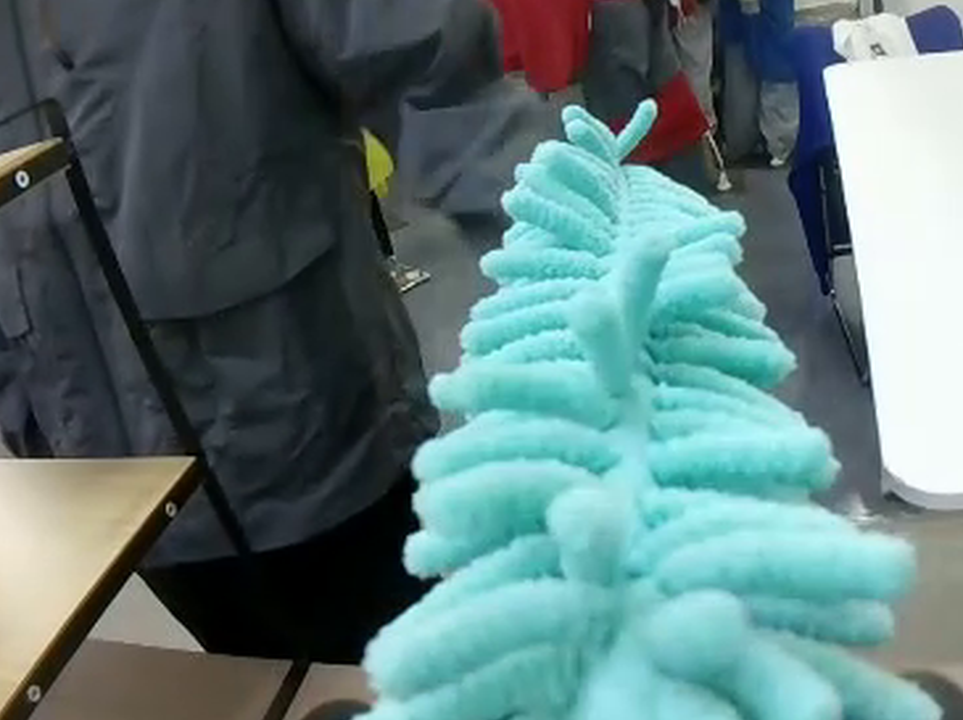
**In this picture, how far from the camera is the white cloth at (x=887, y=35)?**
89.4 in

